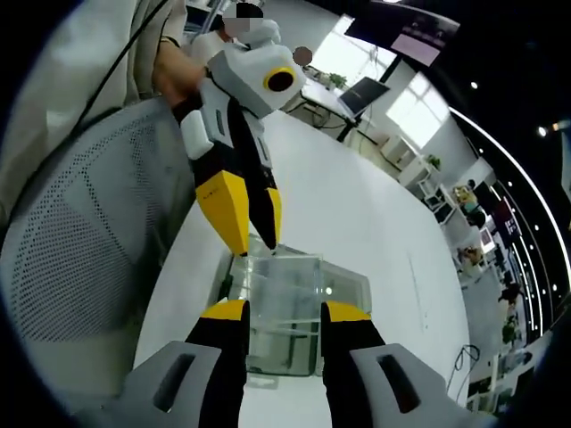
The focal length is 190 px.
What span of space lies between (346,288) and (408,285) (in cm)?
26.5

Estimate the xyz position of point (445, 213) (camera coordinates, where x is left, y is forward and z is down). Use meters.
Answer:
(-2.919, 2.541, -0.086)

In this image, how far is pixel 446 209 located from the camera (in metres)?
2.504

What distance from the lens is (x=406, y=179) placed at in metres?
3.162

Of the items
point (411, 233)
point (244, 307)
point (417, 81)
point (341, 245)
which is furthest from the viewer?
point (417, 81)

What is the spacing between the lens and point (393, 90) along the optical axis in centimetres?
325.4

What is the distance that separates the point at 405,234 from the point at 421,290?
206mm

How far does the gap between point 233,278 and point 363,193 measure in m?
0.497

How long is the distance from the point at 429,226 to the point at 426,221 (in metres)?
0.037

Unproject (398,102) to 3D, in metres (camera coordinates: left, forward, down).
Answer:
(-2.790, 3.417, -2.891)

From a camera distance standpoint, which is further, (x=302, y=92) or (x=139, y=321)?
(x=302, y=92)

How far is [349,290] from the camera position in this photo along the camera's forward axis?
0.905 ft

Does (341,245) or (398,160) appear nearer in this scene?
(341,245)

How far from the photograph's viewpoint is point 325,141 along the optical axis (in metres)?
0.678

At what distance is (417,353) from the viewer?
275mm

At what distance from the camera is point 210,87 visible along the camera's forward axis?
105 millimetres

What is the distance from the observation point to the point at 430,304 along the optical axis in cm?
40.3
